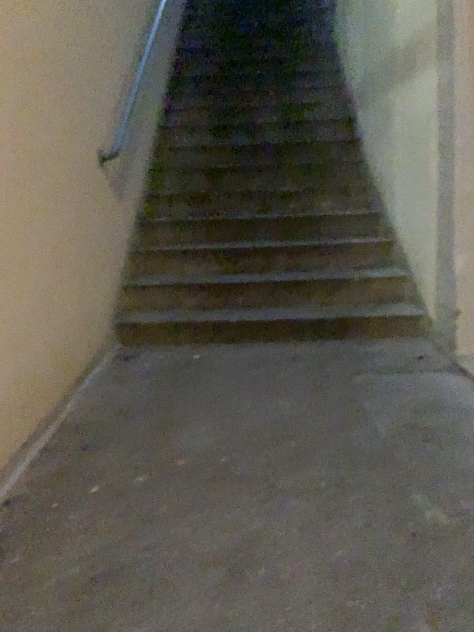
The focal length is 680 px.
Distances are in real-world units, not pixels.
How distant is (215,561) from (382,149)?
350 cm

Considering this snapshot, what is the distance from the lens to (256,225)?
459cm

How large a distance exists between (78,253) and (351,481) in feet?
5.39

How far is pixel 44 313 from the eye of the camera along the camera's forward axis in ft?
8.22

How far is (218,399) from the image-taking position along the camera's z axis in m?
2.81

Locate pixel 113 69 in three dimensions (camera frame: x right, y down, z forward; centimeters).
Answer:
(-68, -137, 384)

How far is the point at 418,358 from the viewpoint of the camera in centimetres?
320

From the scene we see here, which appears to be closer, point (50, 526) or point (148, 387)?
point (50, 526)

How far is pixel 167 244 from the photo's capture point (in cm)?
442

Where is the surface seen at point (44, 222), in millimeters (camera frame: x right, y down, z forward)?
(-714, -348, 2544)

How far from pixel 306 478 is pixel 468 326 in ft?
4.92

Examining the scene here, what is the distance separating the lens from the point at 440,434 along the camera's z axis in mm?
2294

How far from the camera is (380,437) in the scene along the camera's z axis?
2.31 m

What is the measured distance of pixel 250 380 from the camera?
303 cm

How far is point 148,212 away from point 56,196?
79.3 inches

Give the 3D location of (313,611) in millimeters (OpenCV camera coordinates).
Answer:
(163, 631, 1433)

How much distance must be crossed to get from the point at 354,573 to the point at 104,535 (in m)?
0.66

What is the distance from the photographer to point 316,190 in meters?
4.91

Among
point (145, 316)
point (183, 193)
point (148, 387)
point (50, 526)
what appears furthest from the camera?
point (183, 193)

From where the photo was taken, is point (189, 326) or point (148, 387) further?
point (189, 326)

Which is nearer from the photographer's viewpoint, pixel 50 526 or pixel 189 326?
pixel 50 526

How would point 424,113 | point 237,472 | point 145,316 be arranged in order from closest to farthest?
point 237,472, point 424,113, point 145,316

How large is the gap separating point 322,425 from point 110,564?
3.43 feet
